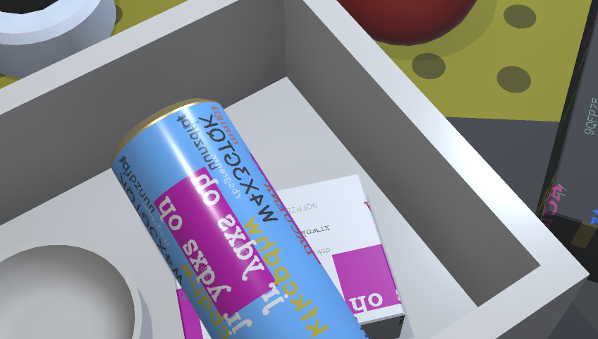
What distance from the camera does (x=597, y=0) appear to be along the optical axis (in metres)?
0.442

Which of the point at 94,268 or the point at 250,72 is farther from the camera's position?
the point at 250,72

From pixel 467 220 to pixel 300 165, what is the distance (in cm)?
10.3

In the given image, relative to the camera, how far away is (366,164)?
416 mm

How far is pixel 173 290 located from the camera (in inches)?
15.29

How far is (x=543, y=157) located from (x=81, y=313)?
235 millimetres

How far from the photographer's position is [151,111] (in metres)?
0.409

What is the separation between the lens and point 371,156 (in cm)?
40.5

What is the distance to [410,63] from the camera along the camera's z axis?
1.516 ft

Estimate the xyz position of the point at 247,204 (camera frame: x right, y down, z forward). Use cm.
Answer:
(-2.0, 1.4, 33.0)

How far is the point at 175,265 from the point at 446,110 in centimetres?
18.0

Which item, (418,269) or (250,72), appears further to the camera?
(250,72)

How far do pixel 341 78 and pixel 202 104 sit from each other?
0.250 ft

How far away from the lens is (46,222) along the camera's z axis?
1.337 ft

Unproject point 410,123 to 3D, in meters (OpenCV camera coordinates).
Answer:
(0.046, -0.019, 0.352)

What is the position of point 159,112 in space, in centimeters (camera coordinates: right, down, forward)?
(-5.6, -2.3, 33.9)

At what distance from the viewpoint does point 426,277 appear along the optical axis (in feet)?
1.283

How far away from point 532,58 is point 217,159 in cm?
21.2

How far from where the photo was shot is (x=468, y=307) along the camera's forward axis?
383 mm

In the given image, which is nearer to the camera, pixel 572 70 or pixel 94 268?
pixel 94 268
